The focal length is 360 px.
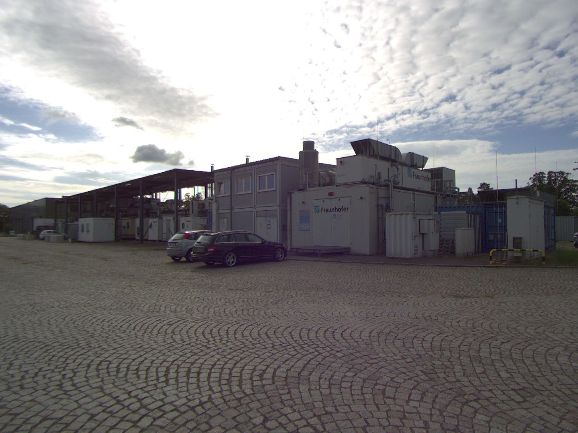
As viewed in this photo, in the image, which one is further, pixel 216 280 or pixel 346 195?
pixel 346 195

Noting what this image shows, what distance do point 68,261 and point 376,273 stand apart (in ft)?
48.0

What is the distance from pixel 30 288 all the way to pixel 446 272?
12174 mm

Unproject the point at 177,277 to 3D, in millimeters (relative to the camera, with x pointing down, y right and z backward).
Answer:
(1872, -3545, -11383)

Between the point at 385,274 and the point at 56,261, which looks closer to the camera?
the point at 385,274

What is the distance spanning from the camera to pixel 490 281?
10228 mm

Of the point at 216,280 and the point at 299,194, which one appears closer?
the point at 216,280

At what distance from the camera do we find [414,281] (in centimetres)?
1046

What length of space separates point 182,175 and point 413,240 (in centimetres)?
2978

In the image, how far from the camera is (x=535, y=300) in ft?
24.2

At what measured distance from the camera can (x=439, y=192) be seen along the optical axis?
24.4 meters

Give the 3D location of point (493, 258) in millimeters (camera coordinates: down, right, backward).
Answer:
(1692, 8510, -14641)

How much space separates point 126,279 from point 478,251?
16236 millimetres

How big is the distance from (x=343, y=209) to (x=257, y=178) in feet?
24.5

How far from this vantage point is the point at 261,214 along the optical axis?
23.6 metres

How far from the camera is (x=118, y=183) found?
4659 cm

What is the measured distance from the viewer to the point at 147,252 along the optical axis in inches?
867

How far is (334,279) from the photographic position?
1092cm

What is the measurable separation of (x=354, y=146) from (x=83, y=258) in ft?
52.1

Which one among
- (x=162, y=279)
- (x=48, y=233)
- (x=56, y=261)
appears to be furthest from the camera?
(x=48, y=233)

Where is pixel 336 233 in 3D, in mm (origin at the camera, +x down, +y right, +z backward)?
(864, 2571, -19213)

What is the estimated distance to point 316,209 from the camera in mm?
20201

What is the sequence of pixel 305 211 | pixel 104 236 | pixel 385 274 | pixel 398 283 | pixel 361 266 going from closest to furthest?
1. pixel 398 283
2. pixel 385 274
3. pixel 361 266
4. pixel 305 211
5. pixel 104 236
